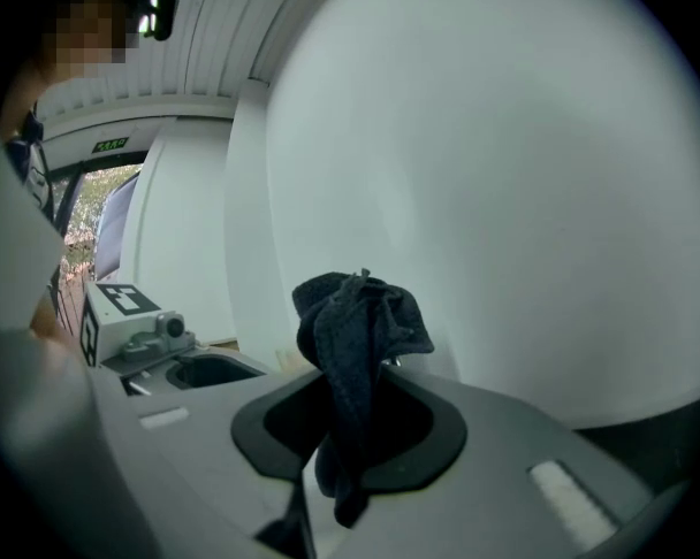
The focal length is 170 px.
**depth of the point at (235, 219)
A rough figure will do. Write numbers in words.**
twenty-four inches

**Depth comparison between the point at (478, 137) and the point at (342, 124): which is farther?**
the point at (342, 124)

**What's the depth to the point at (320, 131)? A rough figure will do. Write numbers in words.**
thirteen inches

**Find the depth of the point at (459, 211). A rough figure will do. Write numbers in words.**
six inches

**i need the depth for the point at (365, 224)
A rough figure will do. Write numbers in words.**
ten inches

